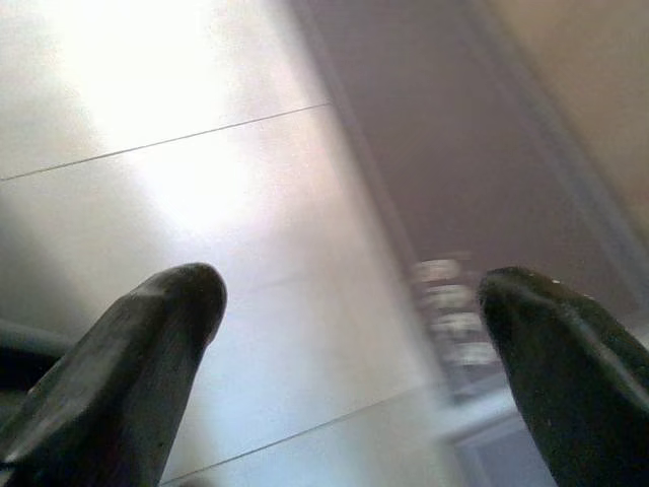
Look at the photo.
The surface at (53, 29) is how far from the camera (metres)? 0.904 m
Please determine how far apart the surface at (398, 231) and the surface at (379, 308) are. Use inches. 6.1 in
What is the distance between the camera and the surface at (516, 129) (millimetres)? 877 mm
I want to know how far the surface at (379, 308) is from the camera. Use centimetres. 73.3 cm
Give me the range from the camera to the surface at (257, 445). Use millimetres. 629 mm
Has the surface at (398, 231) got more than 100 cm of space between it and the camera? no
